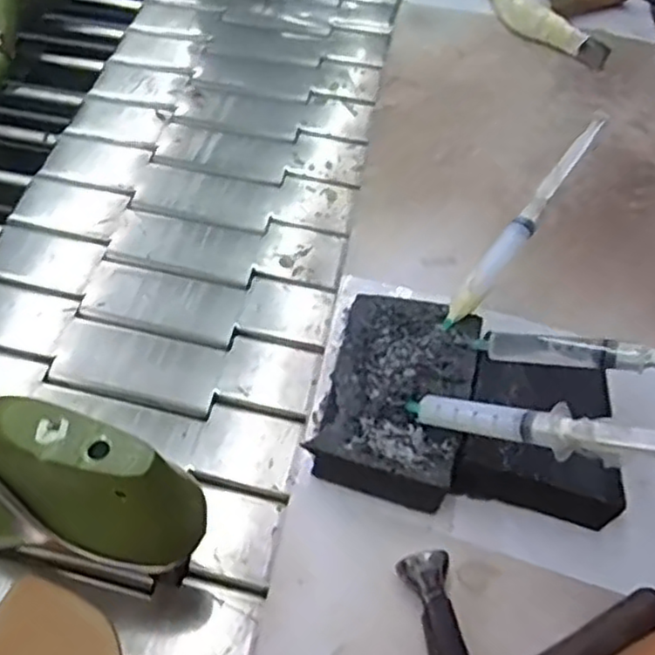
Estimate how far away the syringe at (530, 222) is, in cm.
43.7
